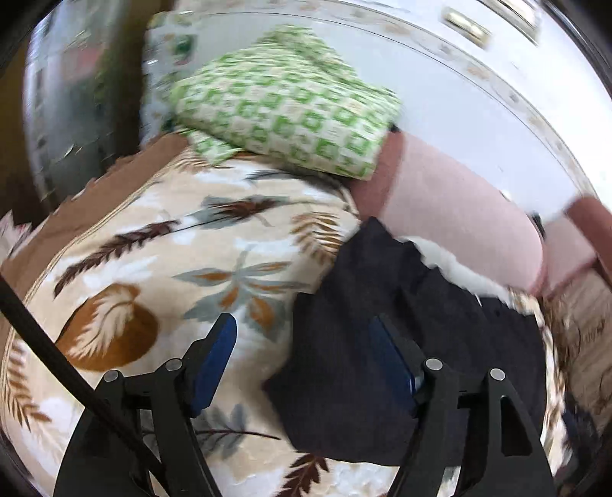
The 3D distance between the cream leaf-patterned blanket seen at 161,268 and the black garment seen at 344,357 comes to twenty-five centimetres.
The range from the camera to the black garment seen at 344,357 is eighteen centimetres.
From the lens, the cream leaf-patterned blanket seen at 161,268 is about twenty-seven centimetres away.
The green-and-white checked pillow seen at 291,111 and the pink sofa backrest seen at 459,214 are forty-six centimetres apart.
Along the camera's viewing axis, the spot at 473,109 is fifty-two centimetres out.
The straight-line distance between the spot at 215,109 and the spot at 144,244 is thirty-three centimetres.
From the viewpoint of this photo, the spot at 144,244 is twenty-nine centimetres away.
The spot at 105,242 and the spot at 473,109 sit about one hundred two centimetres from each other.
